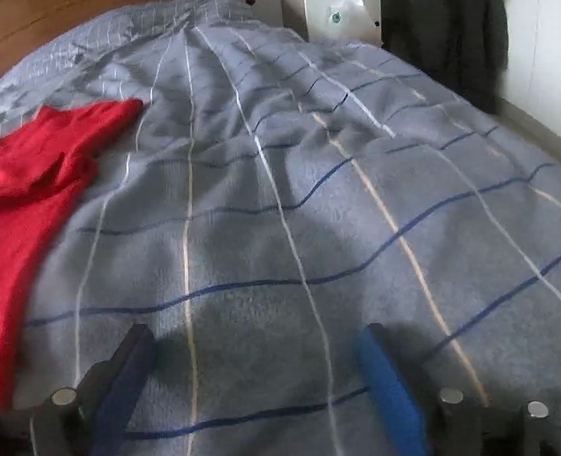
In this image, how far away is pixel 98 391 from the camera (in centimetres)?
6.5

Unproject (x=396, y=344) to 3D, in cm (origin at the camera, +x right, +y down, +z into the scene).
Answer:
(3.5, 3.4, 8.9)

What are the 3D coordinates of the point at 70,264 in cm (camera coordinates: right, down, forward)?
(-9.7, 1.6, 12.9)

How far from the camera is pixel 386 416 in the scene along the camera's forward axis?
2.96 inches

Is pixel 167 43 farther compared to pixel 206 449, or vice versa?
pixel 167 43

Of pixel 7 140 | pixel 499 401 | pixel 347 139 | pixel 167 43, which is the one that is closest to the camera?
pixel 499 401

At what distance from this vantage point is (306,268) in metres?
0.133

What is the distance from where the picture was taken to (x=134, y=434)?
0.079 m

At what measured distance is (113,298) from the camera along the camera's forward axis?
117 mm

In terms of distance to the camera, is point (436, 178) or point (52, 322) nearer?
point (52, 322)

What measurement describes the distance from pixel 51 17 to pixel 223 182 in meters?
1.828

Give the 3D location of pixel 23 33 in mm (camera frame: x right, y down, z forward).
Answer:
(-1332, -1073, 1112)

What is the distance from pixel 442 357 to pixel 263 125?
0.629 feet

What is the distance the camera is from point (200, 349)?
0.101 meters

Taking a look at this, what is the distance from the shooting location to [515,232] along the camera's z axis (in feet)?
0.369

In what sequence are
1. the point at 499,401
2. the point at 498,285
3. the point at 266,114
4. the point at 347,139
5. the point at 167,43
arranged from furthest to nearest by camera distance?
1. the point at 167,43
2. the point at 266,114
3. the point at 347,139
4. the point at 498,285
5. the point at 499,401

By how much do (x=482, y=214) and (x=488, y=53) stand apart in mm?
1780

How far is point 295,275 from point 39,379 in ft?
0.366

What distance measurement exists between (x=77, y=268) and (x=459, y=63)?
1752mm

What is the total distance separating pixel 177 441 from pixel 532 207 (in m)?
0.173

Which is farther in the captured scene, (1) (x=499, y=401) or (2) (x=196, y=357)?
(2) (x=196, y=357)

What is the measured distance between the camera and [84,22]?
120.6cm

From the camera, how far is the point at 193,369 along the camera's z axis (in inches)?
3.79
